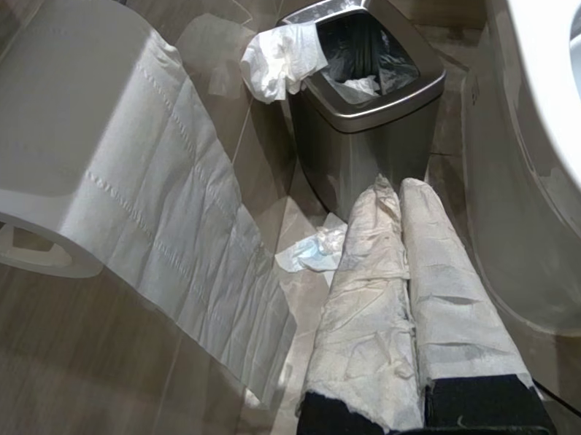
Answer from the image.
Which of the surface at (149, 111) and the fat paper roll located at (51, 136) is at the greater distance from the camera? -> The surface at (149, 111) is further.
What's the additional depth of the surface at (547, 41) compared with the surface at (24, 37)? -> 23.6 centimeters, approximately.
If I'm looking through this camera, how far away is the surface at (532, 139)? -> Around 41.6 centimeters.
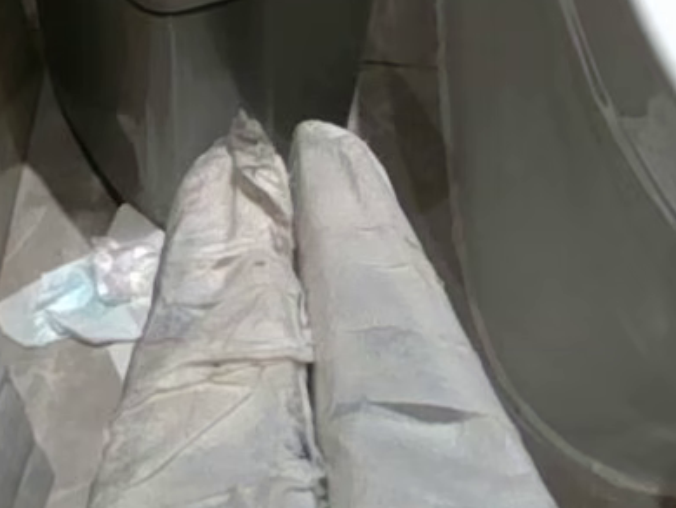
Which of the surface at (661, 223) and the surface at (405, 134) is at the greater distance from the camera? -> The surface at (405, 134) is further.
If I'm looking through this camera, how far away is the surface at (65, 374)? -> Around 79.2 centimeters.
